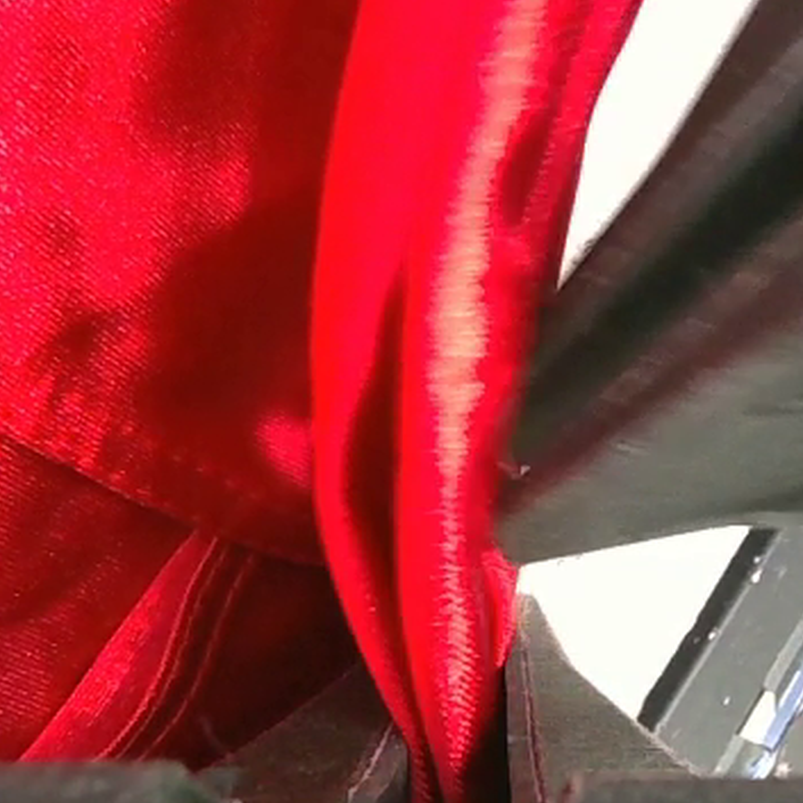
[request] Should the jaws be shifted right to match up with the cloth @ <176, 233>? (Y/N)
[reply] N
[request] How much approach distance remains between the fingertips and the cloth @ <176, 233>? I need it in mm.
[reply] 9 millimeters
